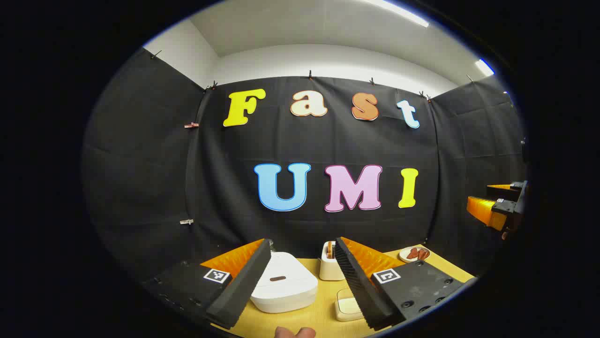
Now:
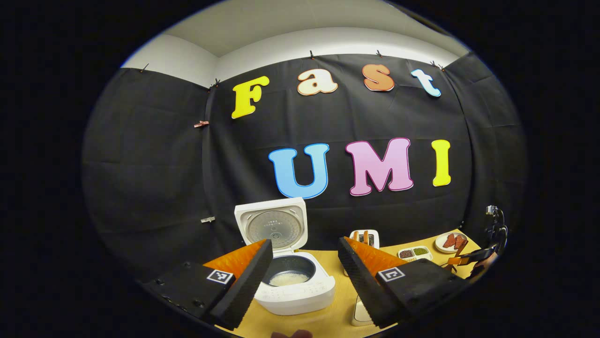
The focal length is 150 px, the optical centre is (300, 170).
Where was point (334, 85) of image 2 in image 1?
[324, 110]
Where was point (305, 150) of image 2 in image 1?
[289, 167]
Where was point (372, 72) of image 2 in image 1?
[361, 101]
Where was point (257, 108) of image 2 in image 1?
[250, 120]
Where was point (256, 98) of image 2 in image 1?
[250, 110]
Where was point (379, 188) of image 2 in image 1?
[351, 207]
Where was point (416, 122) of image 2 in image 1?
[391, 151]
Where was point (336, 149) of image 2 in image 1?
[316, 170]
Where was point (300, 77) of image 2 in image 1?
[295, 96]
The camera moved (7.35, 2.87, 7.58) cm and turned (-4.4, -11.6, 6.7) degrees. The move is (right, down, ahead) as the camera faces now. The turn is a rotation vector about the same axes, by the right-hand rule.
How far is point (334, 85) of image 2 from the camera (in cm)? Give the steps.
In image 1: (324, 110)
Lens distortion: too large to triangulate
Estimated depth ≈ 71.2 cm
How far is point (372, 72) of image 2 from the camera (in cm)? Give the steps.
In image 1: (361, 101)
Lens distortion: too large to triangulate
Estimated depth ≈ 63.8 cm
